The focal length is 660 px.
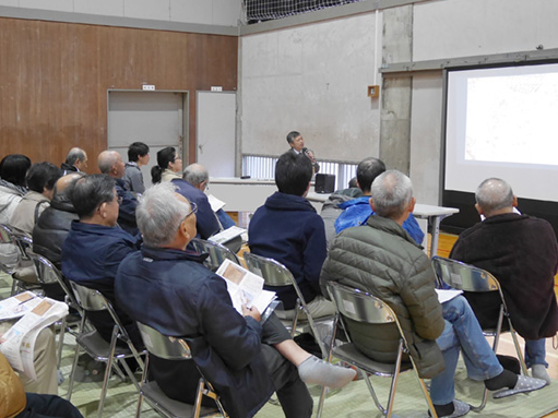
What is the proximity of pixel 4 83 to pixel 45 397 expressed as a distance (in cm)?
943

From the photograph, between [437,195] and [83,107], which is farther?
[83,107]

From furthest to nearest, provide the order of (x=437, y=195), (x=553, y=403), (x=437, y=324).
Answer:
1. (x=437, y=195)
2. (x=553, y=403)
3. (x=437, y=324)

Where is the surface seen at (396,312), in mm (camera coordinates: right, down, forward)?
(515, 453, 2851)

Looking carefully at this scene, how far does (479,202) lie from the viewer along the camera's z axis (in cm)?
362

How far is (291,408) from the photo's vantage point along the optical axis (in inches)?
115

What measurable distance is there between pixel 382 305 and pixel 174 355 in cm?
90

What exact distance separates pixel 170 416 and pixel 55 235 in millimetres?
1844

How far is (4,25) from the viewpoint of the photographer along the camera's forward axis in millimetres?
10591

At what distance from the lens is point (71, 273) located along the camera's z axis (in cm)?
322

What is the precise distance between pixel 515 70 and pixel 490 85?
40cm

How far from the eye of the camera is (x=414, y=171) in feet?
31.4

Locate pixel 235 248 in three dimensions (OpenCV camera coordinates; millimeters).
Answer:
(-314, 283, 4714)

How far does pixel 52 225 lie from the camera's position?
13.0 feet

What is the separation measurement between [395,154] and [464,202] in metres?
1.49

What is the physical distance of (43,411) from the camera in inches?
91.1

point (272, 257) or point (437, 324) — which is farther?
point (272, 257)

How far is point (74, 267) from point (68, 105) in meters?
8.64

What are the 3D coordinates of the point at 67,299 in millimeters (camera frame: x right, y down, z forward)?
(-1238, 530, 3847)

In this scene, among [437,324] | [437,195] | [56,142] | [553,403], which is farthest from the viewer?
[56,142]

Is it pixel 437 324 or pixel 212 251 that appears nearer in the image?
pixel 437 324

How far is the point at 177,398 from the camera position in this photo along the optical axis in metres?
2.60

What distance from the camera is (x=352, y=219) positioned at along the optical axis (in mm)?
4118
